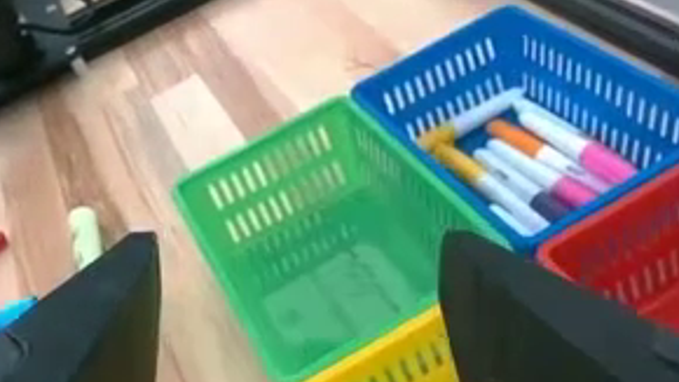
Prompt: What is the distance between the camera and the blue basket seen at (542, 123)? No need to be exact.
Response: About 438 mm.

Prompt: closer one? pixel (200, 326) / pixel (132, 57)
Response: Pixel (200, 326).

Prompt: Is pixel (328, 83) in excess of 400 mm from the lens? Write 1 for yes and 0 for no.
Response: 1

Prompt: Which one is deeper in the image, pixel (52, 315) or pixel (387, 92)?
Response: Pixel (387, 92).

Prompt: Estimate the distance that separates pixel (158, 120) and the blue basket seen at (542, 123). No need to be exact.
Response: About 275 mm.

Prompt: If you stretched a string from pixel (52, 315) straight to pixel (328, 83), how long would it be? No need to be exact.
Response: About 475 mm.

Prompt: Estimate the camera's range to pixel (158, 120). No need to be exact.
Response: About 559 mm.

Prompt: Give the depth of pixel (598, 80) relative to the camera. No need to be exact.
Response: About 411 mm.

